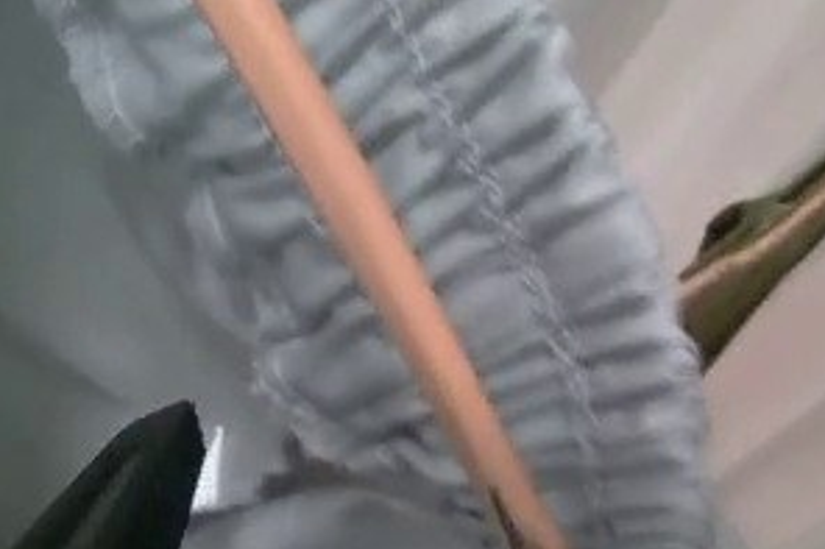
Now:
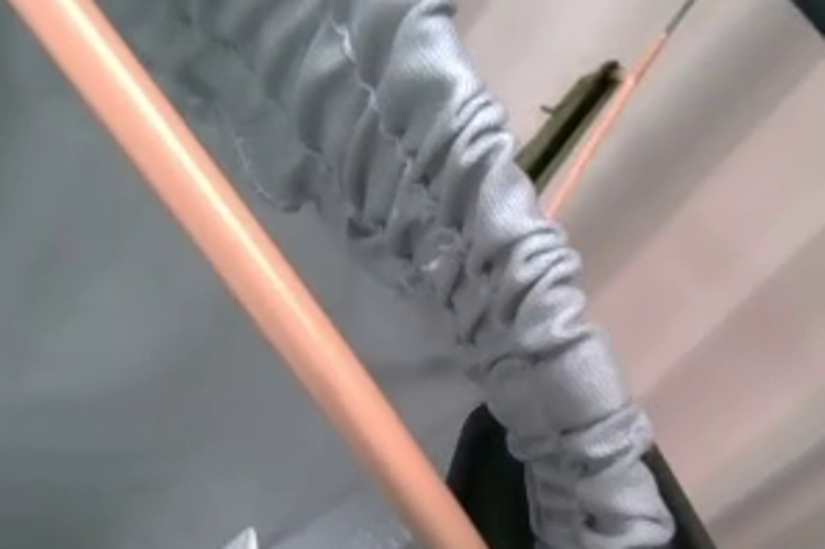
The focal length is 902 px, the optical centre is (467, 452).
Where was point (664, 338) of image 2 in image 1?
out of view
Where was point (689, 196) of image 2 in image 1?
out of view
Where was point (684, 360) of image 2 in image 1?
out of view
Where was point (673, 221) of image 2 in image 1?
out of view
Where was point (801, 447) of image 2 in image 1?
out of view
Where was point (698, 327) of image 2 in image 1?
out of view
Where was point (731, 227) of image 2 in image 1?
out of view
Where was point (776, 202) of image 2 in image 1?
out of view
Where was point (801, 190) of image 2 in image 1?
out of view
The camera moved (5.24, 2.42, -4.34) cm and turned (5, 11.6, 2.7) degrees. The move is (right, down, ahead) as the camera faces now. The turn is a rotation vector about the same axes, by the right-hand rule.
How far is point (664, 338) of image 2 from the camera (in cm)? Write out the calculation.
Match in image 1: out of view, so can't triangulate
Depth ≈ 117.7 cm
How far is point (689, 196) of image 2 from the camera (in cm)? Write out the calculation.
Match in image 1: out of view, so can't triangulate
Depth ≈ 110.6 cm
